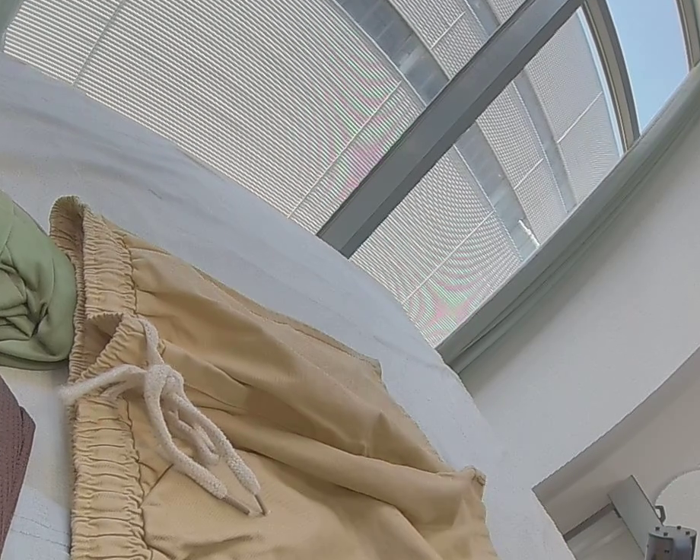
Which is farther away in this picture, pixel <239, 376> or pixel <429, 215>? Answer: pixel <429, 215>
Judging from the image, how far is pixel <291, 64> from pixel <46, 509>? Answer: 136.0cm
From the camera, how far is pixel <291, 64>? Answer: 122.3cm
Depth reading at pixel <123, 237>? Answer: 23.5cm
So how far away from us is pixel <46, 509> in this picture? Answer: 9.8cm
Quick check: how far is pixel <429, 215> from pixel <123, 237>? Answer: 158.2cm
Determine the distance from pixel <84, 292> to pixel <105, 159>. Answer: 37.6cm
Looking at this photo, is pixel <105, 159> or pixel <84, 292> farther from where the picture was taken? Answer: pixel <105, 159>
